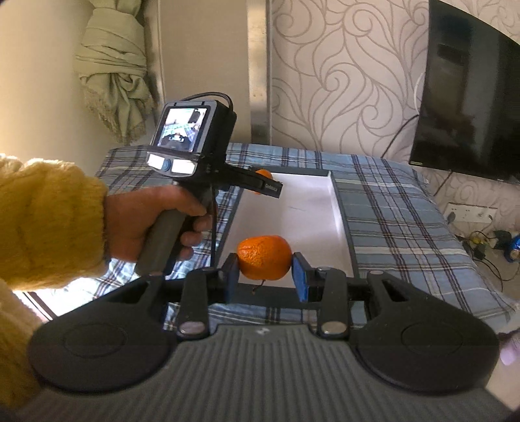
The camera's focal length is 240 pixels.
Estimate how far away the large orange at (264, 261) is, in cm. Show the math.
Actual size: about 2.6 cm
Endpoints: (264, 235), (264, 279)
Size in the image = 279 - 235 = 44 px
Distance = focal length * actual size / size in the image = 240 * 2.6 / 44 = 14.2 cm
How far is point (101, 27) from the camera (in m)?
0.434
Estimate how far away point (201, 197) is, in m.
0.241
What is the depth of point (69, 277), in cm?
15.0
